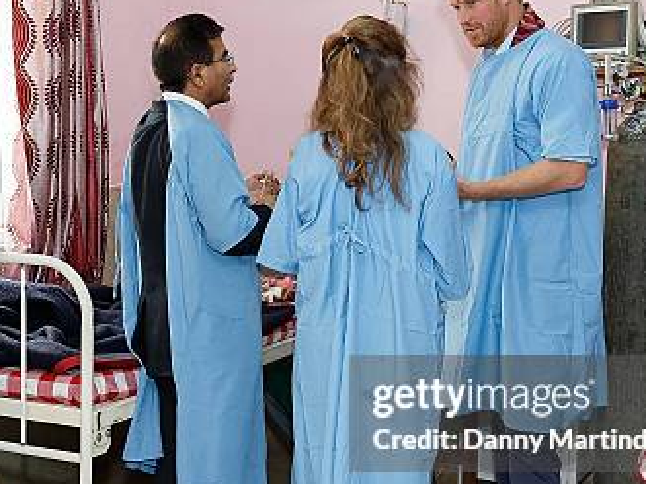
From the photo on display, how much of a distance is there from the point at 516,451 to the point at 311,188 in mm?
827

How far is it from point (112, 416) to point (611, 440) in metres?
1.83

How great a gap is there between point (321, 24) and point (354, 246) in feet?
6.49

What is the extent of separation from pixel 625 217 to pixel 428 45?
990 mm

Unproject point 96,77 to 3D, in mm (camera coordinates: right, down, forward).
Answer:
(-744, -542, 4042)

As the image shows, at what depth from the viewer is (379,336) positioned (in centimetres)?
268

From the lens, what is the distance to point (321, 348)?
2709 millimetres

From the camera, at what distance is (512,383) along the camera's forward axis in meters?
2.99

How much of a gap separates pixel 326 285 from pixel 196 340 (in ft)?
1.22

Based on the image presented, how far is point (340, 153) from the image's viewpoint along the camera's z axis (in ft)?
8.64

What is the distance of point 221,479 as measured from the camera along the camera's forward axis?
2894 mm

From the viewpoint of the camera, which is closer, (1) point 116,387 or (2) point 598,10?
(1) point 116,387

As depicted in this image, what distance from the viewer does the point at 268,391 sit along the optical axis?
13.4 ft

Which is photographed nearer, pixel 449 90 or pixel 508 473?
pixel 508 473

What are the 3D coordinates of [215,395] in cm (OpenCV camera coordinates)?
(-25, 36, 288)

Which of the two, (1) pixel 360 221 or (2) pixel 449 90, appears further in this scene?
(2) pixel 449 90

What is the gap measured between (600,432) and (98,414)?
1.79 m

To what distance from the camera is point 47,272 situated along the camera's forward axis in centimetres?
390

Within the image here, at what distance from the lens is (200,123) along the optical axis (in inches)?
111

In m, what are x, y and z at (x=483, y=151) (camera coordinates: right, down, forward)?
(0.39, -0.22, 3.04)

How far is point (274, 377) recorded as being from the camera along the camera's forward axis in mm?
4091
